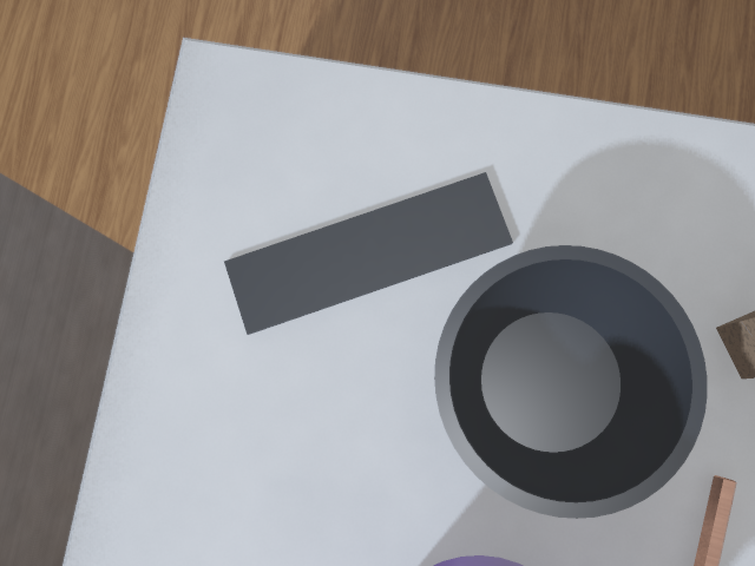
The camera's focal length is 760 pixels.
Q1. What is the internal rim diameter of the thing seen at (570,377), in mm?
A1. 81

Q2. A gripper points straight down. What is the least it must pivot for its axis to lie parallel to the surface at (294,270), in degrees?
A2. 90

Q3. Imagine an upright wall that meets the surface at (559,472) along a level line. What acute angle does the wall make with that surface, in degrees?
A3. 27

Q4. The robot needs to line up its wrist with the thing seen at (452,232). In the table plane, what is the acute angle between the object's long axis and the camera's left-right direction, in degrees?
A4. 19

